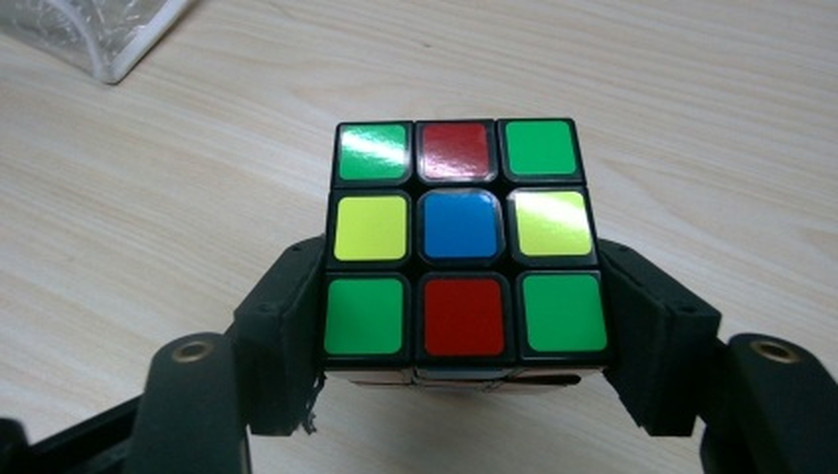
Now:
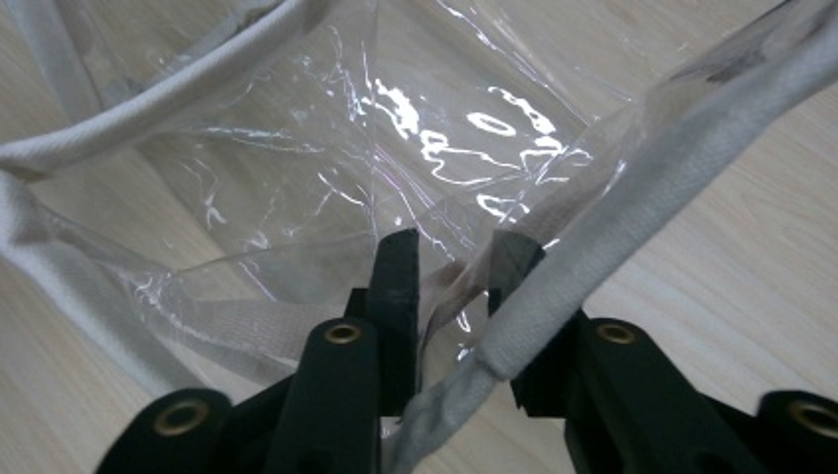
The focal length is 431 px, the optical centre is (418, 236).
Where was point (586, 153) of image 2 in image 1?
out of view
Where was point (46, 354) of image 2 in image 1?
out of view
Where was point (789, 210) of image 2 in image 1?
out of view
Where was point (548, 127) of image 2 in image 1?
out of view
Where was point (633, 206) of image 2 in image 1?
out of view
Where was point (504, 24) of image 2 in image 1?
out of view
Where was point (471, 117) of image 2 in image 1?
out of view
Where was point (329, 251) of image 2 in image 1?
out of view
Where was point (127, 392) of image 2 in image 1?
out of view
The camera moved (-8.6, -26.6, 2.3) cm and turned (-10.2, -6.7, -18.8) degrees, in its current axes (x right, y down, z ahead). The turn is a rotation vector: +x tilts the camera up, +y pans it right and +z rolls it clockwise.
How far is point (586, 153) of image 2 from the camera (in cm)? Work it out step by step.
In image 1: out of view, so can't triangulate
Depth ≈ 23.8 cm
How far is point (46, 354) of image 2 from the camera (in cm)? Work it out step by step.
In image 1: out of view, so can't triangulate
Depth ≈ 20.8 cm
